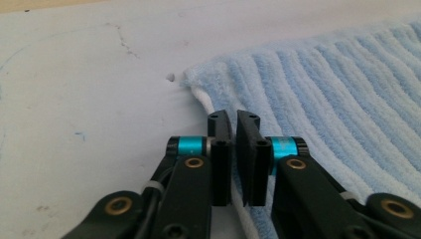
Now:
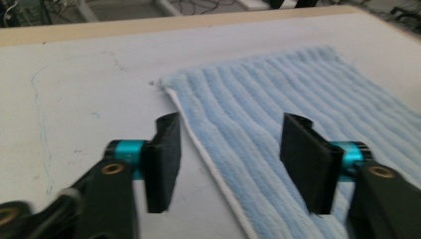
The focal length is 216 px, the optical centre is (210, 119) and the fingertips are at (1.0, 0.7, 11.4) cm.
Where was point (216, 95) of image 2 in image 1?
[274, 102]
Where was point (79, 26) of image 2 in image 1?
out of view
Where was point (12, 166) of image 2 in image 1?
out of view
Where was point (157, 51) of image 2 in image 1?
[184, 22]
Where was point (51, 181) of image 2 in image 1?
out of view
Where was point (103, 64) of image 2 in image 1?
[104, 44]
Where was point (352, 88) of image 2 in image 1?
out of view
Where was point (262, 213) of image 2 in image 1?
out of view
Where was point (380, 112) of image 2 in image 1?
out of view
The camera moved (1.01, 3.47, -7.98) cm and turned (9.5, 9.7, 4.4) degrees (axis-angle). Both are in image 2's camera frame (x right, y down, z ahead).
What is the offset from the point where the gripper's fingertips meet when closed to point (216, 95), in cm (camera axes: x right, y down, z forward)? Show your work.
In image 1: (274, 102)
Lens distortion: small
With the camera's turn undone = (274, 102) rotated by (-9.5, -9.7, -4.4) degrees = (236, 135)
Disparity in y = 135 − 95 = 40 px
Pixels from centre = 135 − 119 = 16 px
Depth = (focal length × move down − pixels from centre × move ahead) / disparity = (216 × 3.47 − 16 × (-7.98)) / 40 = (749.52 − (-127.68)) / 40 = 877.2 / 40 = 21.9 cm
Right of the camera = (x − centre x) × depth / focal length = (216 − 210) × 21.9 / 216 = 0.6 cm
Down from the camera = (y − centre y) × depth / focal length = (95 − 119) × 21.9 / 216 = -2.4 cm
Offset = (right, down, depth) − fingertips = (0.6, -2.4, 21.9) − (1.0, 0.7, 11.4) = (-0.4, -3.1, 10.5) cm
Between the fingers? no
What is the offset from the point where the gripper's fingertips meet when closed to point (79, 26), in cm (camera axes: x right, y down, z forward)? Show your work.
In image 1: out of view, so can't triangulate
Estimated depth ≈ 25.6 cm
Right of the camera ≈ -15.7 cm
Down from the camera ≈ -11.1 cm
Offset = (right, down, depth) − fingertips = (-15.7, -11.1, 25.6) − (1.0, 0.7, 11.4) = (-16.7, -11.8, 14.2) cm
Between the fingers? no
